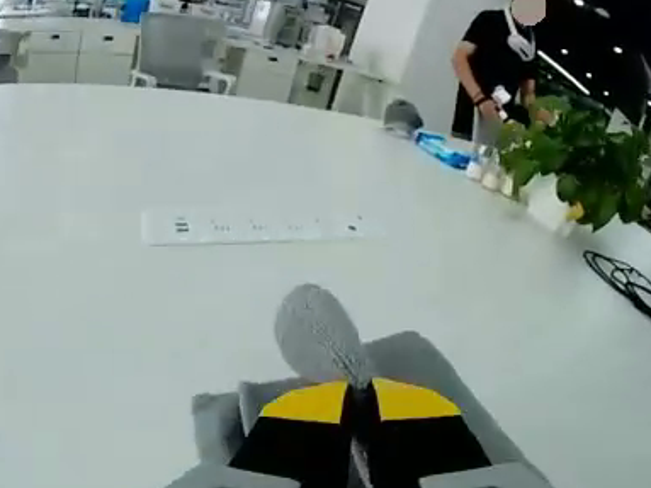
**Question:** What's the depth of the surface at (624, 208) in this frame, in cm? Answer in a sentence.
**Answer:** The z-distance from the camera to the surface at (624, 208) is 52.1 cm.

**Question:** is the surface at (539, 0) nearer to camera compared to the surface at (570, 209)
Answer yes or no.
**Answer:** No.

**Question:** Which one's nearer, the surface at (135, 56) or the surface at (597, 327)? Answer in a sentence.
**Answer:** Of the surface at (135, 56) and the surface at (597, 327), the lower depth value goes to the surface at (597, 327).

